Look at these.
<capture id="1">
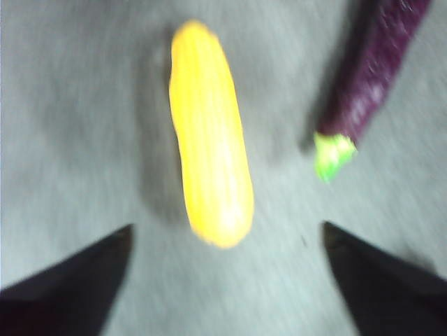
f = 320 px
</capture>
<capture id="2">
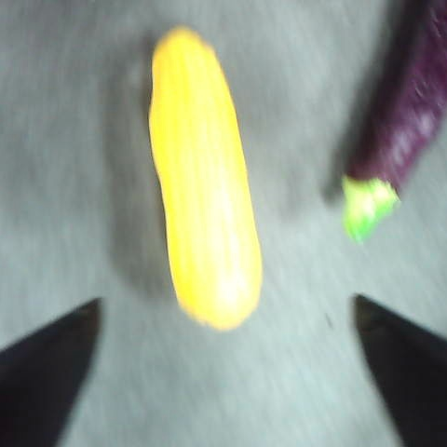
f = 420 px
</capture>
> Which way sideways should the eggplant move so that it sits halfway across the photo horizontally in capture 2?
left
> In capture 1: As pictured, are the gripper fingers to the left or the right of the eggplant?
left
